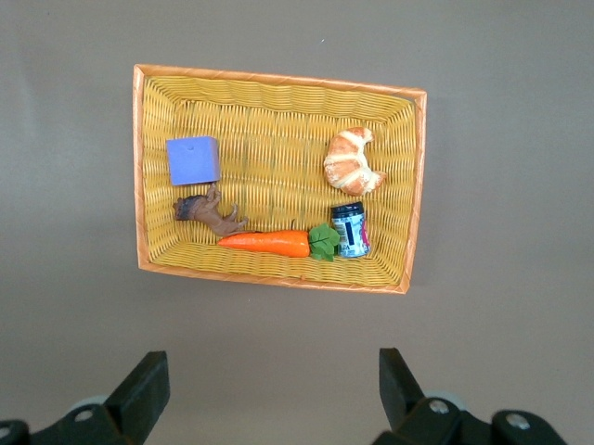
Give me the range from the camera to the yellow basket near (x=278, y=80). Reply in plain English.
47.0 cm from the camera.
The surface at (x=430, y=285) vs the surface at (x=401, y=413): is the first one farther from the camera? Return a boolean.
true
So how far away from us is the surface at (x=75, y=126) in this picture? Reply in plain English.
55.2 cm or so.
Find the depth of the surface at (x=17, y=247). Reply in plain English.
It's 57.7 cm away.
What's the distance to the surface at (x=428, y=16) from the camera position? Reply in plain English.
About 52.4 cm from the camera.
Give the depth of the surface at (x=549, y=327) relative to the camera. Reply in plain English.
About 58.5 cm from the camera.
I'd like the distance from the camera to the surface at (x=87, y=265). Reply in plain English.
Roughly 58.0 cm.
